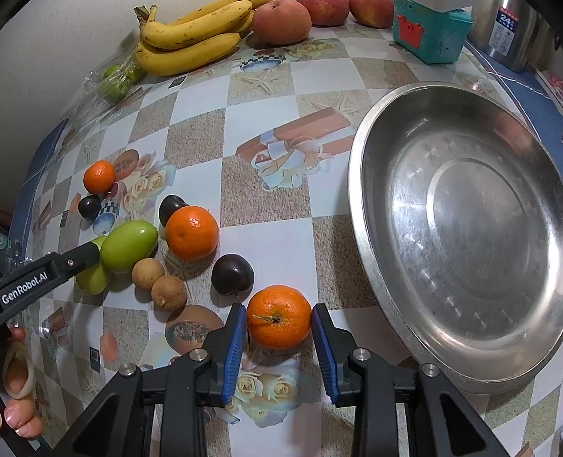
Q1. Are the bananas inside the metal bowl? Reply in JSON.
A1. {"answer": "no"}

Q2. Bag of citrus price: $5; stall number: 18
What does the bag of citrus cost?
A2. The bag of citrus costs $5.

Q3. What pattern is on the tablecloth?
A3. checks with flowers and shells

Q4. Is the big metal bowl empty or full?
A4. The big metal bowl is empty.

Q5. Estimate the distance that separates the spot at <324, 394> and the steel basin at <466, 231>. A rough figure will do.
A5. 15 cm

Q6. quick q: the spot at <154, 295> farther from cam than the spot at <161, 173>? Answer yes or no.
A6. No

